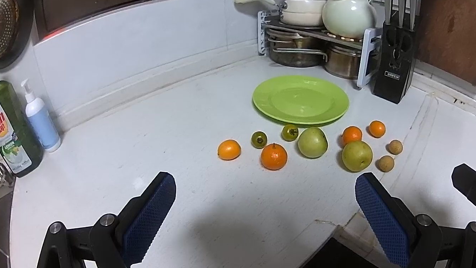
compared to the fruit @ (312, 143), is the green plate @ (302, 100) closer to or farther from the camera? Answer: farther
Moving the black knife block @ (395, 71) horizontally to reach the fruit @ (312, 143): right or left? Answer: left
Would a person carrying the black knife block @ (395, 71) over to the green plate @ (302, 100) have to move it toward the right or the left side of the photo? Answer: left
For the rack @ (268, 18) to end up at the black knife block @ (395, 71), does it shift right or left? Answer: right
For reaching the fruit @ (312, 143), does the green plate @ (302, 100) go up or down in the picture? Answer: down
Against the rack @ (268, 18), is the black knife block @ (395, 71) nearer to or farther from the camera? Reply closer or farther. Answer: closer
